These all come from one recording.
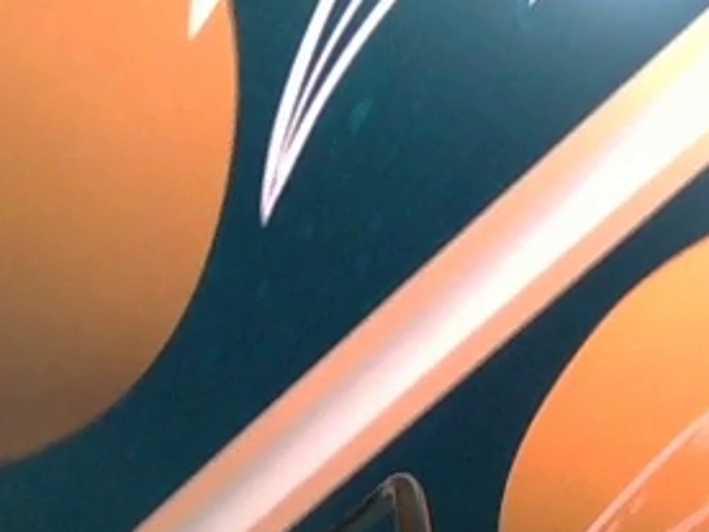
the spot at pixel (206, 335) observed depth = 31.8 cm
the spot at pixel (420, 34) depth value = 28.9 cm
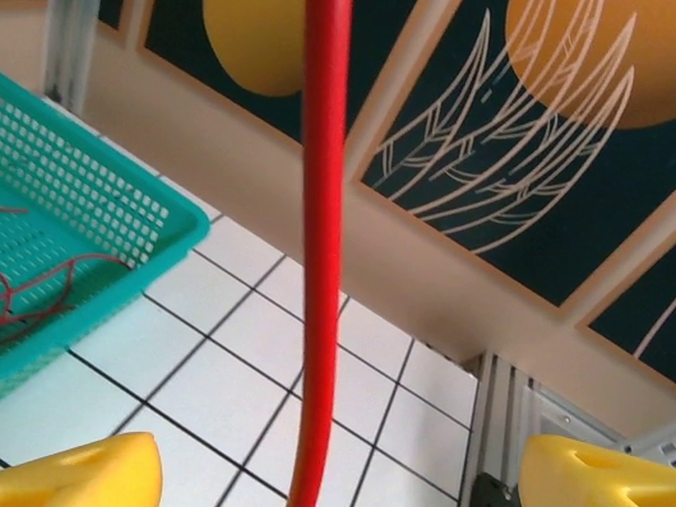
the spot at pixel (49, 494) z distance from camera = 6.8 cm
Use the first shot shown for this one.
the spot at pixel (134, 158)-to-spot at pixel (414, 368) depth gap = 5.3 cm
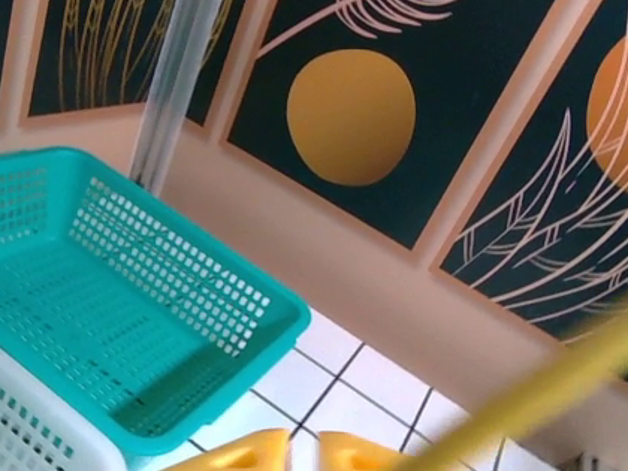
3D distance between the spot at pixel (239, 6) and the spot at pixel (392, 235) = 36.7 cm
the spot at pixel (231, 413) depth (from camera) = 57.2 cm
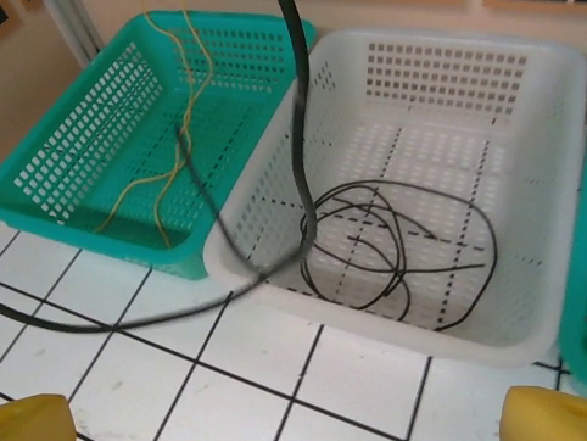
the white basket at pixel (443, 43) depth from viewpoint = 51.8 cm
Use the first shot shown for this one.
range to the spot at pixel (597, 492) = 38.6 cm
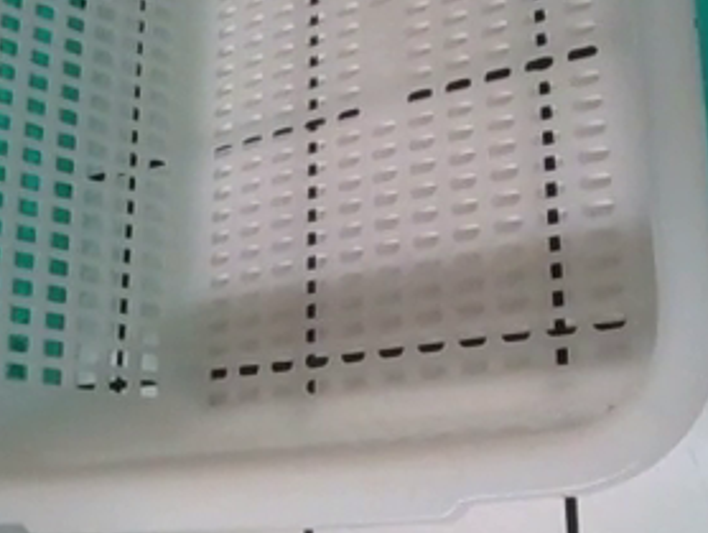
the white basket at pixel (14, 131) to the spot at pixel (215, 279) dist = 9.8 cm
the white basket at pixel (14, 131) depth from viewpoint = 37.8 cm
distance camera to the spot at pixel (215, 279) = 41.4 cm
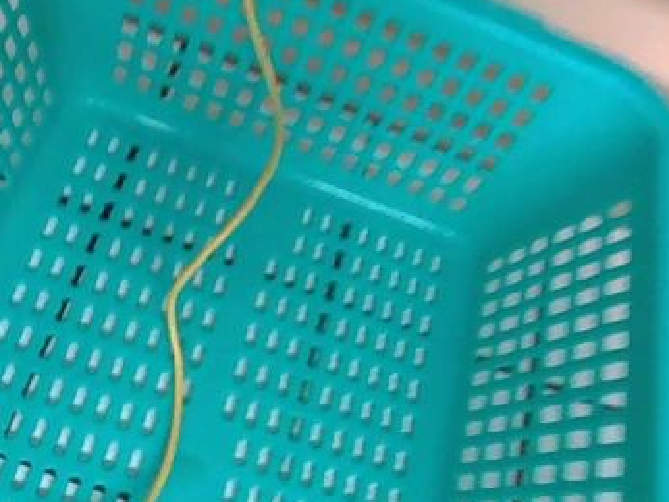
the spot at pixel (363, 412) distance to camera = 31.5 cm
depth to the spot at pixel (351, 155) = 33.4 cm
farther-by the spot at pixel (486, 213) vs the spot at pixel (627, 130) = 5.1 cm
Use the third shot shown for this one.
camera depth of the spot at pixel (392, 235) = 79.2 cm
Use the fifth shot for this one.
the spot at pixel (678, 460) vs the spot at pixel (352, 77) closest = the spot at pixel (678, 460)
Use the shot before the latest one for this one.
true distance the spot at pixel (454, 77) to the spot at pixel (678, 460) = 15.9 cm
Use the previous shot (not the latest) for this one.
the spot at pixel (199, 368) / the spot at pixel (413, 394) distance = 9.7 cm
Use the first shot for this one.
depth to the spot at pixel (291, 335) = 32.5 cm
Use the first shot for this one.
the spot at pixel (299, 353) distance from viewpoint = 32.9 cm
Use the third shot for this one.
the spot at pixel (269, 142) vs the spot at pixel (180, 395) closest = the spot at pixel (180, 395)
